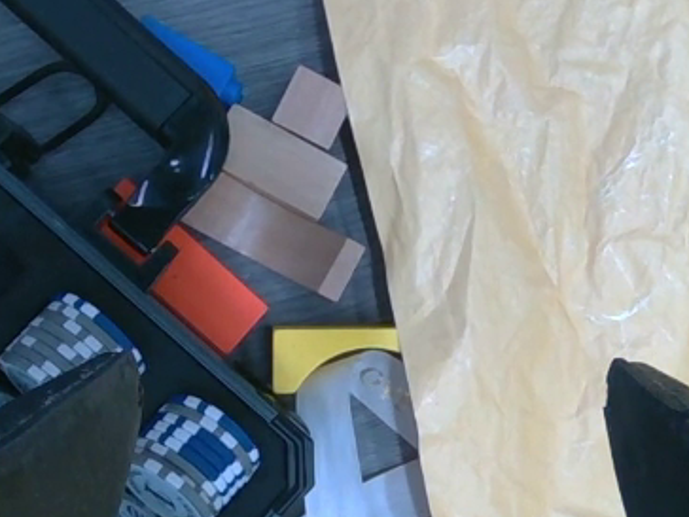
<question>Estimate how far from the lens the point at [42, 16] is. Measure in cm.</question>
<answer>29.0</answer>
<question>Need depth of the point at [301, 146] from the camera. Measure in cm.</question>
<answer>31.9</answer>
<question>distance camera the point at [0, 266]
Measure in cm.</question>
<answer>28.5</answer>
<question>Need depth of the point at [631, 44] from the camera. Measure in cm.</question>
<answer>32.8</answer>
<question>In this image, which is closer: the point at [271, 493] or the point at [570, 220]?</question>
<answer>point at [271, 493]</answer>
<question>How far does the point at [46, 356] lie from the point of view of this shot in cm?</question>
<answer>26.9</answer>
